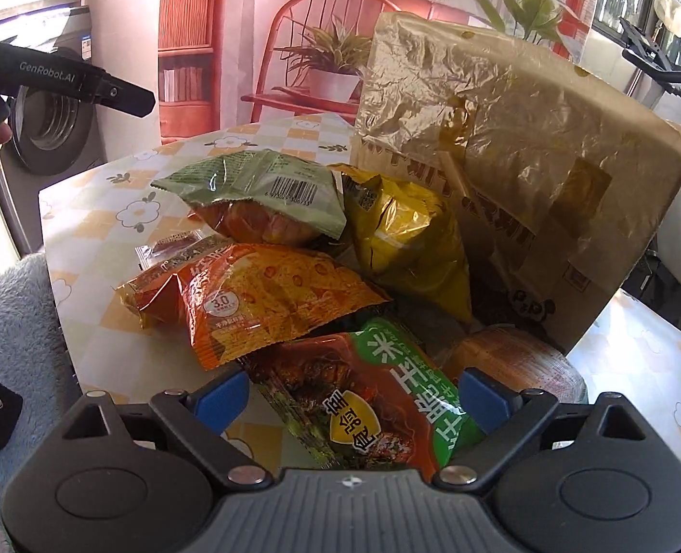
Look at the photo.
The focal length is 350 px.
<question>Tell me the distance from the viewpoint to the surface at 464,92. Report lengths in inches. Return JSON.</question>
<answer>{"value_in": 9.4}</answer>
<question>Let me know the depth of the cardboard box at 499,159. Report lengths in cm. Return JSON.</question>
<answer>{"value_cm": 23.7}</answer>
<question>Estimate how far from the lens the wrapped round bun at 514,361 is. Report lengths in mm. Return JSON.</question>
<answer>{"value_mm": 210}</answer>
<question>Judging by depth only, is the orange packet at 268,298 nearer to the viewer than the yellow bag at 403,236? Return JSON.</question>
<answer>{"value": true}</answer>
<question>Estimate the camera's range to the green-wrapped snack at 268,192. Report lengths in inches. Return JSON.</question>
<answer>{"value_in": 9.8}</answer>
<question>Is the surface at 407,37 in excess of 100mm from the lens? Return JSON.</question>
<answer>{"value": true}</answer>
